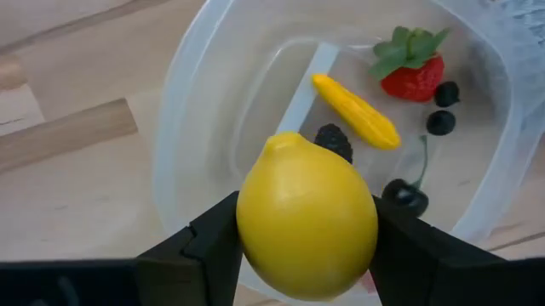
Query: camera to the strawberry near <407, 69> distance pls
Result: 15 cm.
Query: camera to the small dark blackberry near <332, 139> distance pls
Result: 17 cm.
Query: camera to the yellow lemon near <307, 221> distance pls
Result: 8 cm.
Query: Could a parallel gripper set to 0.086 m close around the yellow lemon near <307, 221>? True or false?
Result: True.
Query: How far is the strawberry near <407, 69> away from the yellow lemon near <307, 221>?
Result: 12 cm.
